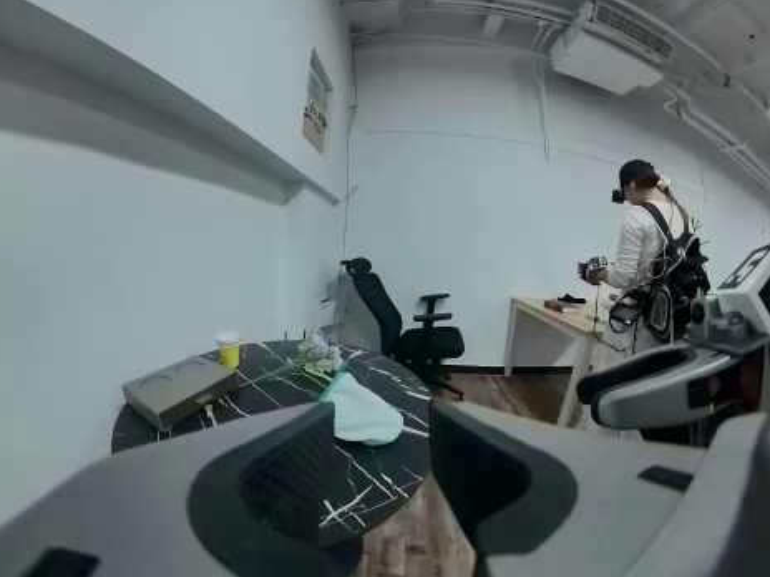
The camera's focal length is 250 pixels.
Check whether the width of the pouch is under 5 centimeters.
No

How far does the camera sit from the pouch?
46.0 centimeters

